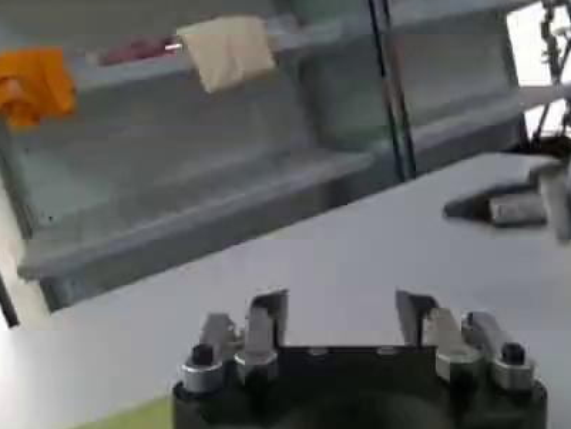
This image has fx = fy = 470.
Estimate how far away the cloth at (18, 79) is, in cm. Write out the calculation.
True span: about 14.8 cm
Endpoints: (11, 53), (32, 126)
Span in the image = sqrt((32 - 11)^2 + (126 - 53)^2) = 76 px
Depth = focal length * true span / span in the image = 470 * 14.8 / 76 = 91.5 cm
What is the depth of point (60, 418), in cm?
33.6
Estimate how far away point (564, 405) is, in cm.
24.8
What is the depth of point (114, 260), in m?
1.37
